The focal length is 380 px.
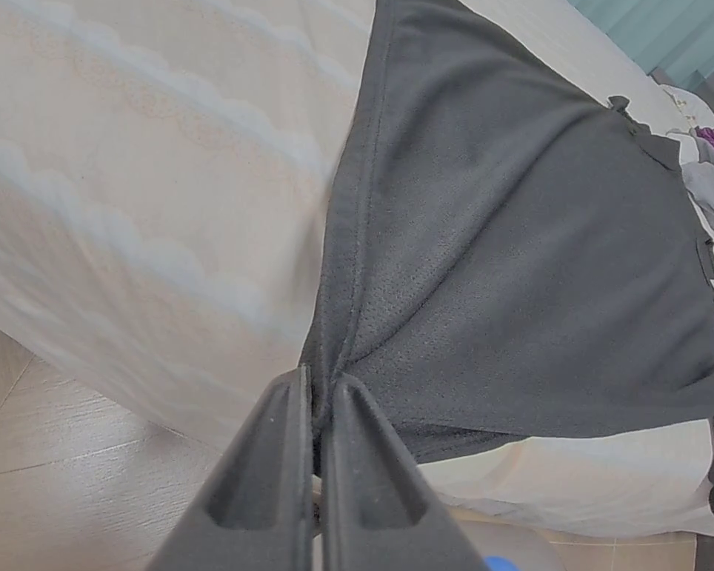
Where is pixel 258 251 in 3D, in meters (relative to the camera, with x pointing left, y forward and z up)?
(0.040, 0.154, 0.013)

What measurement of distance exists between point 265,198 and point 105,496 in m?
0.479

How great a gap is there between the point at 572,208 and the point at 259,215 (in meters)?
0.208

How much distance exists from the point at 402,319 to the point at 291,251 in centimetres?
5.3

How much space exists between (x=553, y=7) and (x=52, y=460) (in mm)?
1296

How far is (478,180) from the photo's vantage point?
0.204m

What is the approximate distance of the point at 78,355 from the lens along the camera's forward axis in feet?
0.784

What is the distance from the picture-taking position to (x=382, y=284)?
0.508 ft

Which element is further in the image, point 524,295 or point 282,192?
point 524,295

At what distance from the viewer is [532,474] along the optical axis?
0.233 meters

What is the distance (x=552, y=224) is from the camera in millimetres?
226

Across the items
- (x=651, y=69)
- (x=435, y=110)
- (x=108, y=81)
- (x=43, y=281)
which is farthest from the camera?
(x=651, y=69)

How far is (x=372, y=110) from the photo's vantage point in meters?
0.201

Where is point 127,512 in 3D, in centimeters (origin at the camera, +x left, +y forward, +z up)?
(27.3, 41.7, -30.1)

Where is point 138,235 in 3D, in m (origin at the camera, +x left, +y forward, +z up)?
(0.087, 0.138, 0.016)

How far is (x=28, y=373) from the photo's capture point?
0.395m

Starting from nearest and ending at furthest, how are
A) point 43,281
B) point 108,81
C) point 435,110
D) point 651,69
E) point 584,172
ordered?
point 108,81
point 43,281
point 435,110
point 584,172
point 651,69

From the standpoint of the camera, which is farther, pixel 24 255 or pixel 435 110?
pixel 435 110

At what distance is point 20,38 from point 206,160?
0.379 feet

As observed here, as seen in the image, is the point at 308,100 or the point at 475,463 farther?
the point at 475,463

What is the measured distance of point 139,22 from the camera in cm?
14.8

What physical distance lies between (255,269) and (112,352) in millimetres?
128

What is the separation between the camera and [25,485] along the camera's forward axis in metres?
0.357
